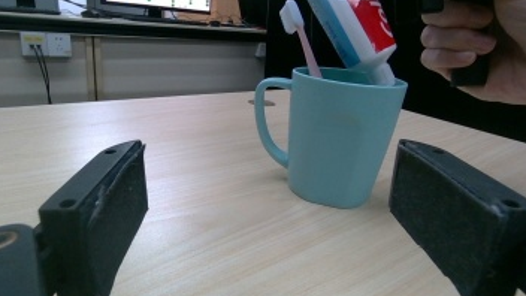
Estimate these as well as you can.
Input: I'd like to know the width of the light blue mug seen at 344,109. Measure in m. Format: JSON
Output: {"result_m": 0.108}
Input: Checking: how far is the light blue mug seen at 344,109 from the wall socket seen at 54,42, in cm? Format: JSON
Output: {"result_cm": 131.3}
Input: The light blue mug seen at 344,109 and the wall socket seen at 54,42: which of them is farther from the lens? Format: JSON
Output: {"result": "wall socket"}
